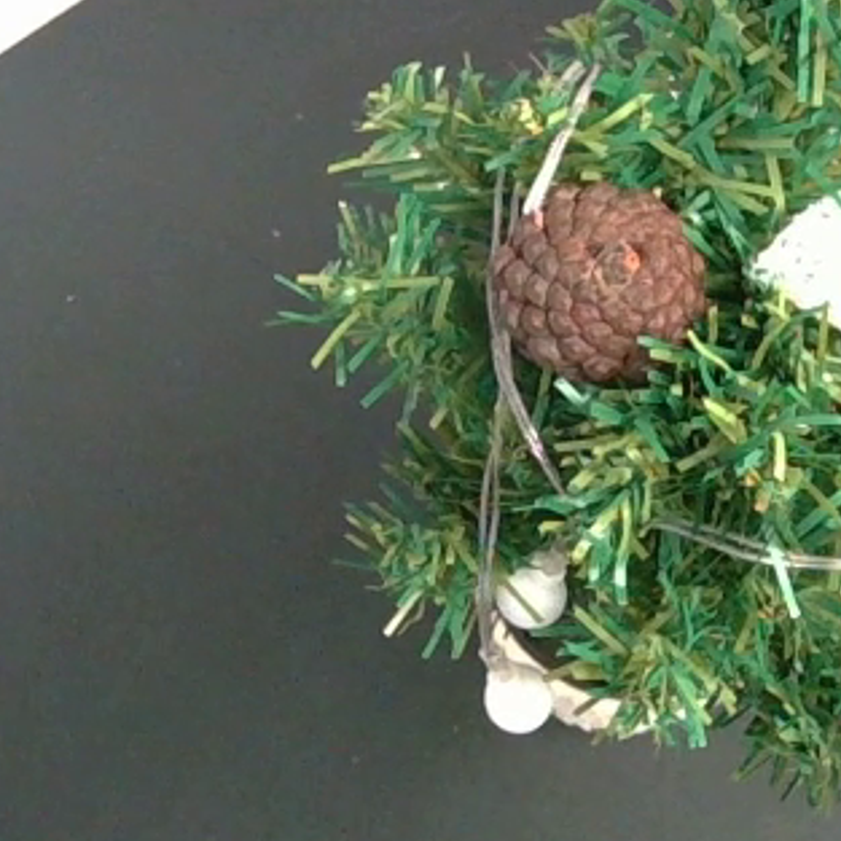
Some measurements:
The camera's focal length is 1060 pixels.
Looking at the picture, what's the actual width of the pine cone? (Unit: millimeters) 34
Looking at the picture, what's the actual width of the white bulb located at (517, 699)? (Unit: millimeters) 15
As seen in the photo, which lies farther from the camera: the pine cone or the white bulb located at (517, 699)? white bulb
